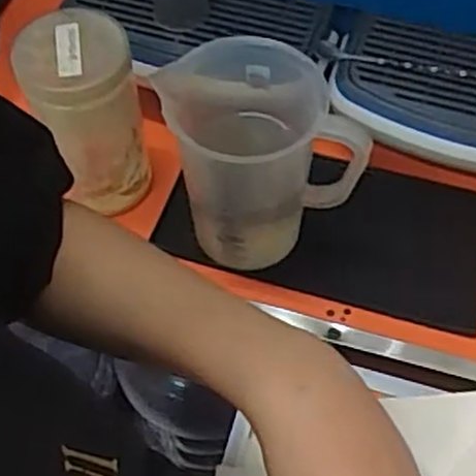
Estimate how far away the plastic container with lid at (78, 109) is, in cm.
64.3
